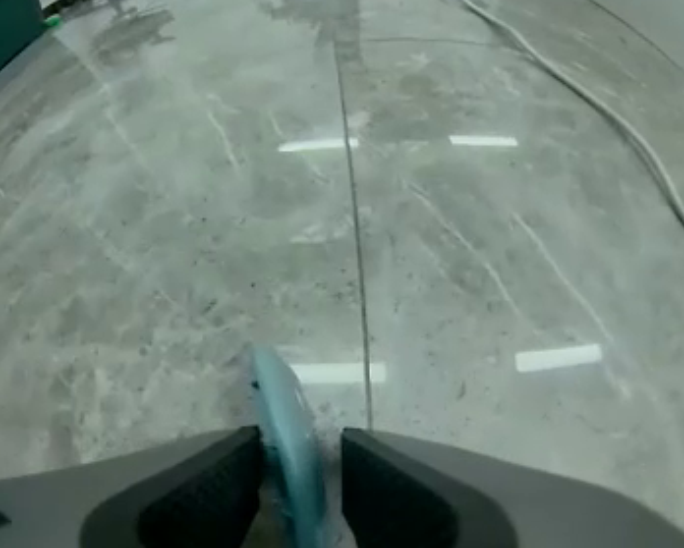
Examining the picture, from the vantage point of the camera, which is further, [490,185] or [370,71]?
[370,71]

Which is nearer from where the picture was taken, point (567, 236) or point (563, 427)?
point (563, 427)

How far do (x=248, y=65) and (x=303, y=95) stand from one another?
0.297 feet

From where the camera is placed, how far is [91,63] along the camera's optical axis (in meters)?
0.33

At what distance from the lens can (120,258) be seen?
147mm

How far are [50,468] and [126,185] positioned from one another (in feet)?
0.61

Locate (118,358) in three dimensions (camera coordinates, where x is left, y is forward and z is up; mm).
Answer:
(110, 120, -42)

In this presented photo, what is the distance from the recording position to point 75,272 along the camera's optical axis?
14.3cm

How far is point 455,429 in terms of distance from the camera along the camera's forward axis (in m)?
0.11

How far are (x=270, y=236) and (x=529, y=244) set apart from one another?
14.0cm

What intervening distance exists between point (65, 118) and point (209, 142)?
0.25 meters

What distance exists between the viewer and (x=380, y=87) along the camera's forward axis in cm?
22.1

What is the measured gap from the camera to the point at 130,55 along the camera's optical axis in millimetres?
308

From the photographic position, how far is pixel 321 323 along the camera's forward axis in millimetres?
131

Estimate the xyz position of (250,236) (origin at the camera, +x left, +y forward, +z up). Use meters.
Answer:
(0.048, 0.153, 0.020)

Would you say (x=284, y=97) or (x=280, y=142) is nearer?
(x=280, y=142)

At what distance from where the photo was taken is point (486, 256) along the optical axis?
149mm

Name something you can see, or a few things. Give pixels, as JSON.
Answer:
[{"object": "teal grip", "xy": [291, 527]}]
